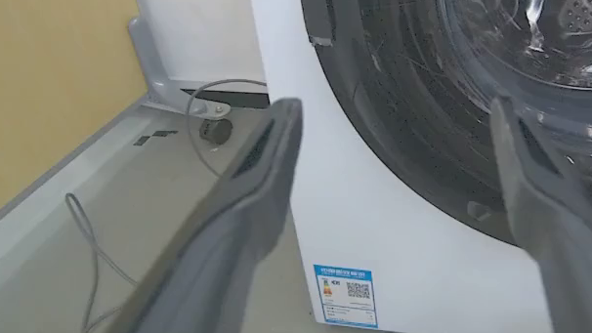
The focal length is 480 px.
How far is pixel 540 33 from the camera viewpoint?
37.1 centimetres

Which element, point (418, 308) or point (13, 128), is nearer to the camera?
point (418, 308)

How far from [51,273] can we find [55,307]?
0.076 m

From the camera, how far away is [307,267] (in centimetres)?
58.4

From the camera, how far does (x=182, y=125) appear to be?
3.847 ft

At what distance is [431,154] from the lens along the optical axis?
391 millimetres

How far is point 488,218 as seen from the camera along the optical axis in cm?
40.0

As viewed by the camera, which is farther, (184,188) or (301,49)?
(184,188)

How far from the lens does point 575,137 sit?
0.379 metres

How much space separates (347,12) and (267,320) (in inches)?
19.67

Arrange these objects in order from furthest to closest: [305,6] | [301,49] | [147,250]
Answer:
[147,250]
[301,49]
[305,6]

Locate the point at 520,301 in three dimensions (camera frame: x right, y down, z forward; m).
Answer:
(0.241, 0.150, 0.509)

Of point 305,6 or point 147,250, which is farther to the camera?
point 147,250

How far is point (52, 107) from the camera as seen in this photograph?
0.936 metres

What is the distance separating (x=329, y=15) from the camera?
325 millimetres

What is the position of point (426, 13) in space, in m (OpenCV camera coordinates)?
(0.100, -0.120, 0.354)

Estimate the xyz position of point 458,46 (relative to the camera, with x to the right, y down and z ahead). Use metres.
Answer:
(0.132, -0.098, 0.372)

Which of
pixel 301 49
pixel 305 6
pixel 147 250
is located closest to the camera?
pixel 305 6

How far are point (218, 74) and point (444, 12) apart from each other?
33.04 inches

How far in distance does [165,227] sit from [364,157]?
0.548m

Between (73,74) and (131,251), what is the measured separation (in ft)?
1.138

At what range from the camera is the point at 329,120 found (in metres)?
0.438

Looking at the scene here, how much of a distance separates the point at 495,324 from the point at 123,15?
2.952 feet
